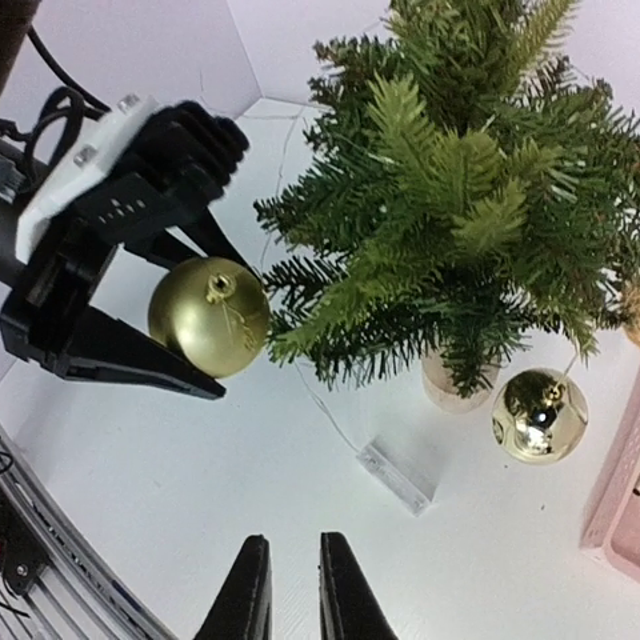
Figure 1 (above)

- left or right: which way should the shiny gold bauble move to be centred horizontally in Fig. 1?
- Right
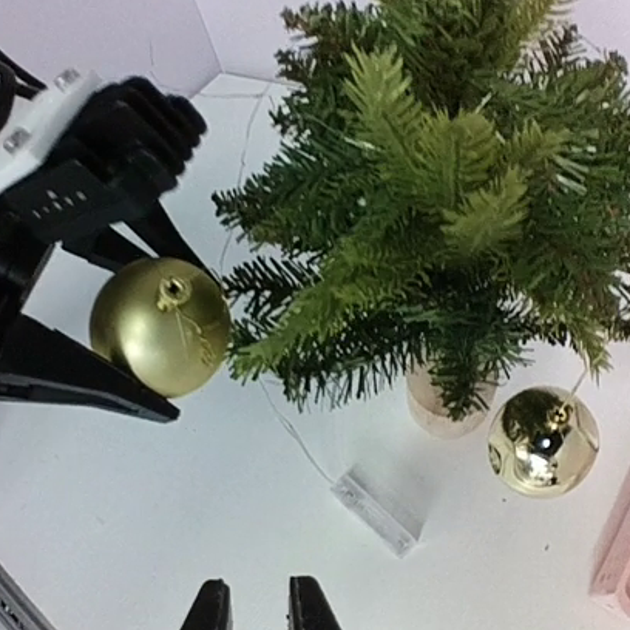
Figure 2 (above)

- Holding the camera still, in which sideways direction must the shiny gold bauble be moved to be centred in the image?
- Right
